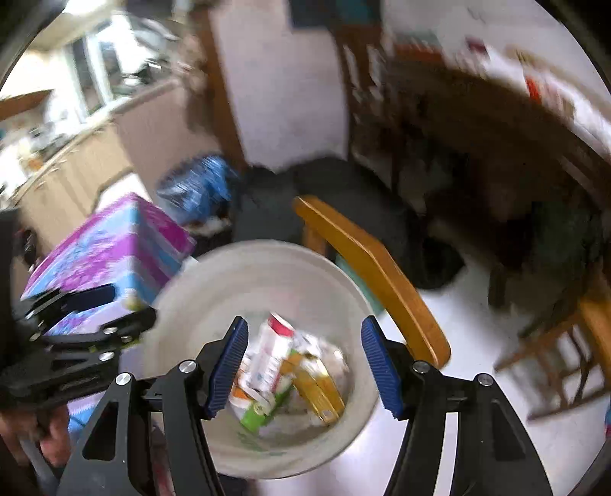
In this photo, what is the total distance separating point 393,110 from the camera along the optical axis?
1.050m

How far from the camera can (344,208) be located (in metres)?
0.867

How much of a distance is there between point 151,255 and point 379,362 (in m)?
0.531

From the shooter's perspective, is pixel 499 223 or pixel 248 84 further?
pixel 248 84

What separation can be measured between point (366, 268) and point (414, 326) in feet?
0.258

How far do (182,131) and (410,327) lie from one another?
53.43 inches

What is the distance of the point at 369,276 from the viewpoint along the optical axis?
9.22 inches

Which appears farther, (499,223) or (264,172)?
(264,172)

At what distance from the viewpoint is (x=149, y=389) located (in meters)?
0.063

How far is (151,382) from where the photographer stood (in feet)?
0.220

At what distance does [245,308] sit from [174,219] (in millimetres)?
798

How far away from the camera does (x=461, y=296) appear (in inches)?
29.15

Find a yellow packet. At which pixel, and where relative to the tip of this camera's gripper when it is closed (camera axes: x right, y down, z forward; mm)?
(316, 385), offset (16, 139, 166)

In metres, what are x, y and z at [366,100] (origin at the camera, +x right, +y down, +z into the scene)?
(0.370, -0.954, 1.130)

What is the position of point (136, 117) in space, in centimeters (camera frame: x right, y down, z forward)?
(-86.2, -73.2, 80.1)

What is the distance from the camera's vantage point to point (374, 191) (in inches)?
37.13

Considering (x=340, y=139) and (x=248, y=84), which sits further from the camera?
(x=340, y=139)

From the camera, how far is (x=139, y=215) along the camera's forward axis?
0.468m
